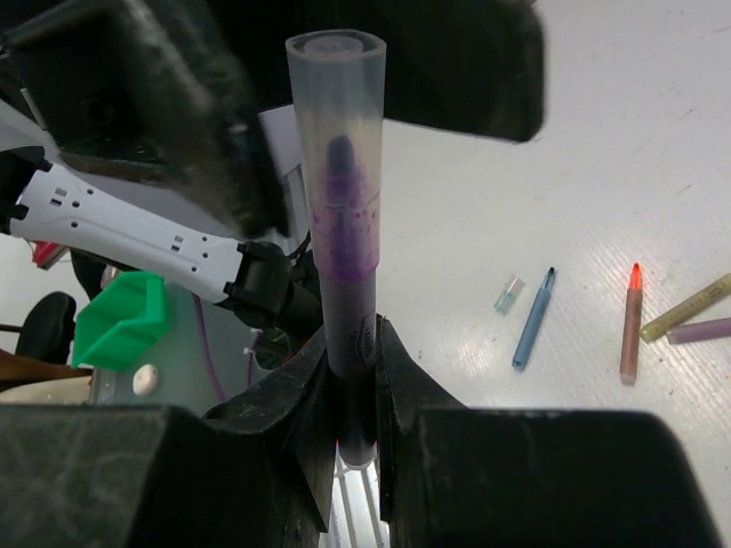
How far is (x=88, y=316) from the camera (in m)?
0.82

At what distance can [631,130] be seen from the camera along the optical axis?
0.46 meters

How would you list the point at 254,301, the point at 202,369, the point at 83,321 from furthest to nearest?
the point at 83,321 > the point at 202,369 > the point at 254,301

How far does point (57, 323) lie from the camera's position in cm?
156.7

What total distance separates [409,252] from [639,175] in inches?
10.23

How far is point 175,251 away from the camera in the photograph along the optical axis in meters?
0.45

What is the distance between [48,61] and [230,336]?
641 mm

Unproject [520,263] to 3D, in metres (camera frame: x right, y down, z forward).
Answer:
(0.153, -0.009, 0.471)

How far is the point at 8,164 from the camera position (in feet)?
1.22

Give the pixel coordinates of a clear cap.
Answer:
[335, 103]

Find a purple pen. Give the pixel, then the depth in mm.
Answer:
[350,303], 88 mm

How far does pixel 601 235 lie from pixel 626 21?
0.929 feet

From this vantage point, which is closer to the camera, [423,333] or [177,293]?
[423,333]

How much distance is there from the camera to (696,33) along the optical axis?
0.46 meters

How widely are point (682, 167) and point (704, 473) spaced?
0.874 feet

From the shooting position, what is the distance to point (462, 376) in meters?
0.46

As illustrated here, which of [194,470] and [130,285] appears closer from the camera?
[194,470]

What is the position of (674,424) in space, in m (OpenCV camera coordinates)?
(0.230, 0.117, 0.341)

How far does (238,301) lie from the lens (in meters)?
0.48
